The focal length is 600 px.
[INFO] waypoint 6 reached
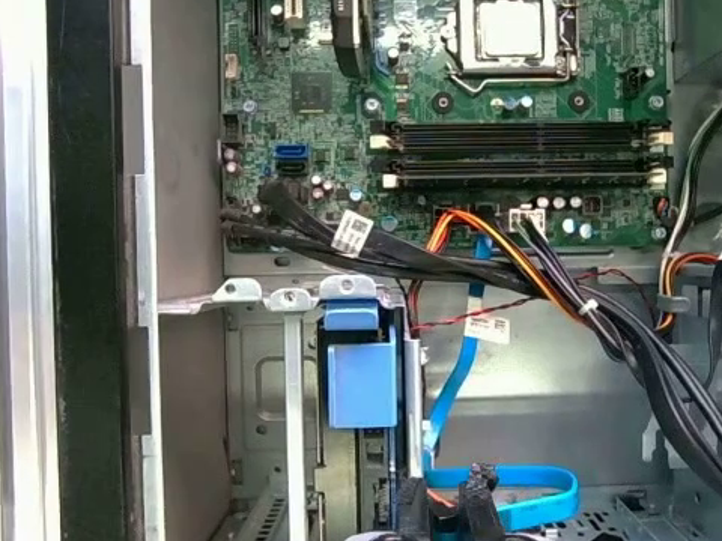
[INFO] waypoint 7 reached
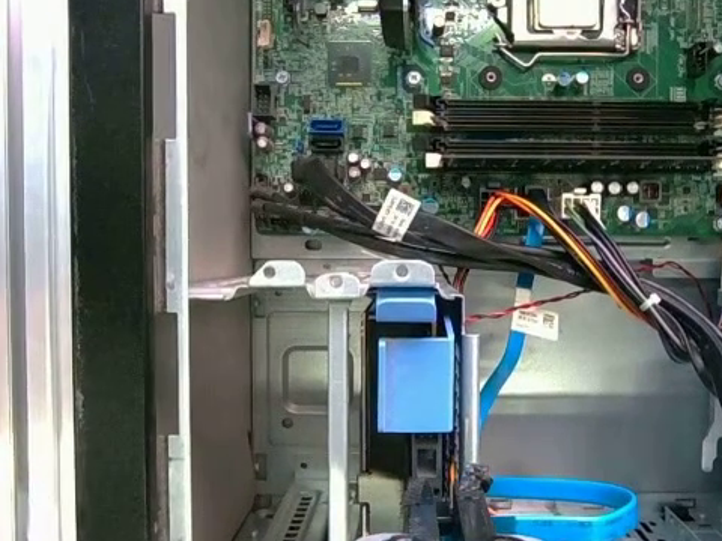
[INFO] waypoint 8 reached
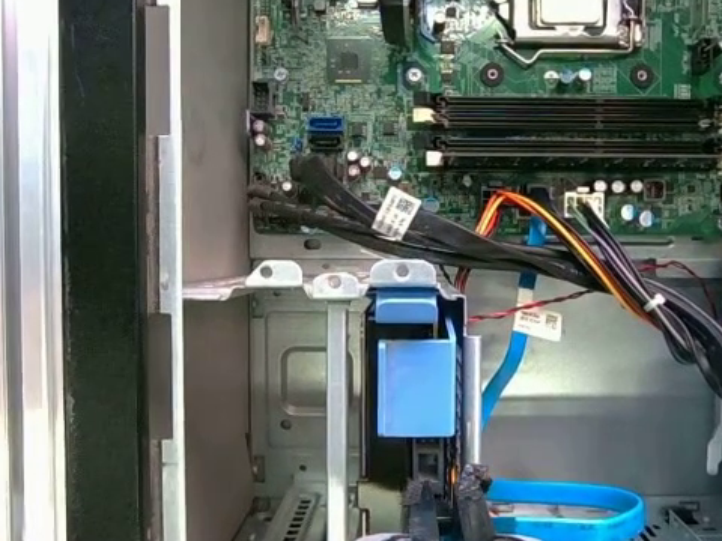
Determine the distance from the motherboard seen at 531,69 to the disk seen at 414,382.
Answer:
19.9 cm.
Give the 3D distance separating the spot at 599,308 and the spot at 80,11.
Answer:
26.5 cm.
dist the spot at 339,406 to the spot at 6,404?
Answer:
25.7 cm.
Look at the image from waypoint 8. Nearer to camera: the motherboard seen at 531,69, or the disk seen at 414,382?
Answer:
The disk.
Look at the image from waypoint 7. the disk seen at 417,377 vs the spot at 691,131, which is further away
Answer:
The spot at 691,131.
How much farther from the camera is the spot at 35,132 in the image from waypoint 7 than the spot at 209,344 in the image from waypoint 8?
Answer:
8.6 cm.
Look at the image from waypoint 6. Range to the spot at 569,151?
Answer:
31.4 cm.
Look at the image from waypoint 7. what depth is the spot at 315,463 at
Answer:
32.1 cm.
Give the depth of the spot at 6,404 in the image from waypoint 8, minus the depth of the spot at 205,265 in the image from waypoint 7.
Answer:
10.4 cm.
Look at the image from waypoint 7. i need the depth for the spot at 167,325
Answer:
15.6 cm.
